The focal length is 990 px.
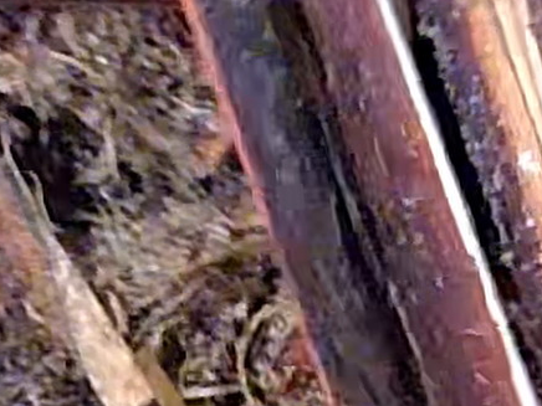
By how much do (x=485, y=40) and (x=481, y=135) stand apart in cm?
2.1

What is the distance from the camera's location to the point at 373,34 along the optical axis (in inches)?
8.84

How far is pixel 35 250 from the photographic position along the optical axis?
1.002ft

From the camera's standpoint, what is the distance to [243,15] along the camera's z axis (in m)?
0.24

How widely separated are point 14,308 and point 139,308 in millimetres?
44

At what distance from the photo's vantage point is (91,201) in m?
0.32

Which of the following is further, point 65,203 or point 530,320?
point 65,203

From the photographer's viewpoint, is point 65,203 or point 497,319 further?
point 65,203

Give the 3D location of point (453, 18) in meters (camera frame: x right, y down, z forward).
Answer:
(0.041, -0.041, 0.223)

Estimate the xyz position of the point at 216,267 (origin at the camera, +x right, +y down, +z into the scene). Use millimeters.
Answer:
(-16, 20, 300)

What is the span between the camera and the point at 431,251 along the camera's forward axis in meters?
0.22

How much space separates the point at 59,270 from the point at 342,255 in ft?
0.35

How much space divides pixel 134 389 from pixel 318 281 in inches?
3.69

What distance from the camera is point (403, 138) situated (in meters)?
0.22

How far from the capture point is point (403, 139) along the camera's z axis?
22.4cm

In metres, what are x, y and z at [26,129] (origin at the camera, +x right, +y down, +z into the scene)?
(-0.076, -0.023, 0.309)

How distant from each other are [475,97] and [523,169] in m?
0.02

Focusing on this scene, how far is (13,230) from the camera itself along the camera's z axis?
1.011ft

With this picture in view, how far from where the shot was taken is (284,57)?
23.8cm
